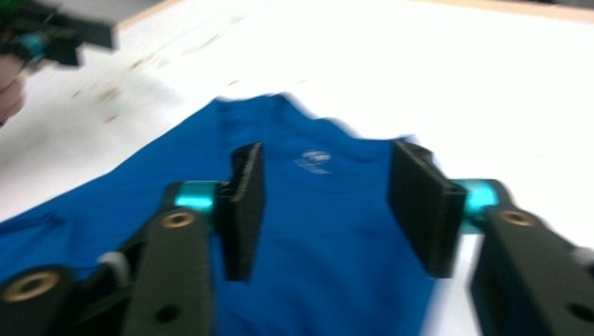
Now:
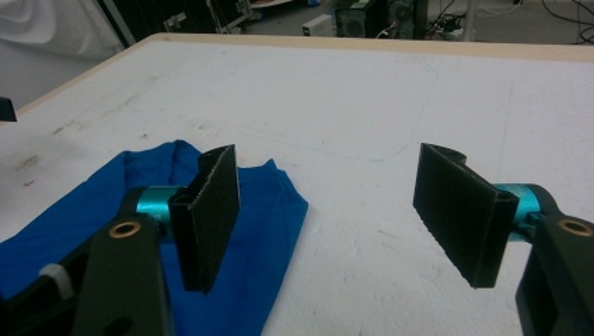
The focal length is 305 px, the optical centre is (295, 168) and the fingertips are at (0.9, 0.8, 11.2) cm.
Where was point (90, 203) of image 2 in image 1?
[183, 152]
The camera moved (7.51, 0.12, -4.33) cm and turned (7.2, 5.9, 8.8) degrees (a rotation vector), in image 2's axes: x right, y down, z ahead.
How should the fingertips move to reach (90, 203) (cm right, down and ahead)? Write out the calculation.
Same point in image 1: (183, 152)
Lens distortion: small
Corrected for the turn = (183, 152) rotated by (-7.2, -5.9, -8.8) degrees = (147, 211)
Shift in x = 147 - 90 = 57 px
Pixels from centre = 147 - 295 = -148 px
Depth = (focal length * move right - pixels from centre * move ahead) / shift = (305 * 7.51 - (-148) * (-4.33)) / 57 = (2290.55 - 640.84) / 57 = 1649.71 / 57 = 28.9 cm
Right of the camera: about -19.7 cm
Down from the camera: about 3.4 cm
Offset = (right, down, depth) - fingertips = (-19.7, 3.4, 28.9) - (0.9, 0.8, 11.2) = (-20.6, 2.6, 17.7) cm
Between the fingers? no
